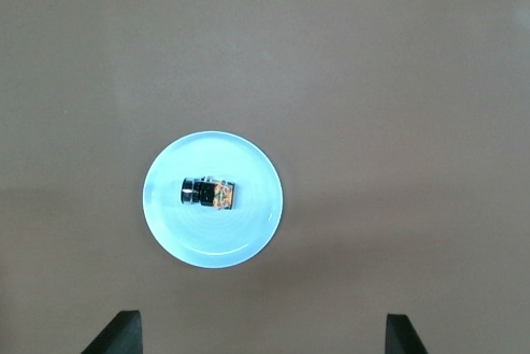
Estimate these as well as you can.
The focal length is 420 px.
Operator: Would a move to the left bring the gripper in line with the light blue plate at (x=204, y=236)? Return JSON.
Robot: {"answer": true}
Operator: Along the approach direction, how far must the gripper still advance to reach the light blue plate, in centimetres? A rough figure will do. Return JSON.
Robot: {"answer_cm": 40}
